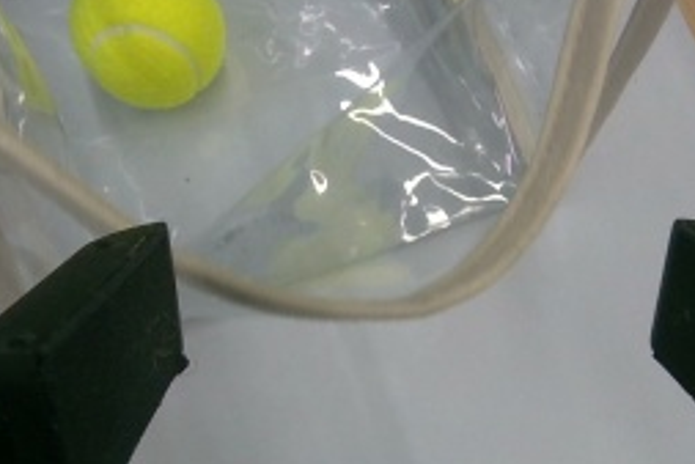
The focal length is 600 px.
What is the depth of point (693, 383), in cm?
9.2
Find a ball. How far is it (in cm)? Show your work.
Pixel: (149, 28)
Edges: (72, 30), (223, 30)
Span in the image = 223 - 72 = 151 px
Real span ≈ 6.4 cm
Distance = focal length × real span / span in the image = 600 × 6.4 / 151 = 25.4 cm
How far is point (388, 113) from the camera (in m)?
0.31
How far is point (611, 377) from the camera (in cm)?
29.0
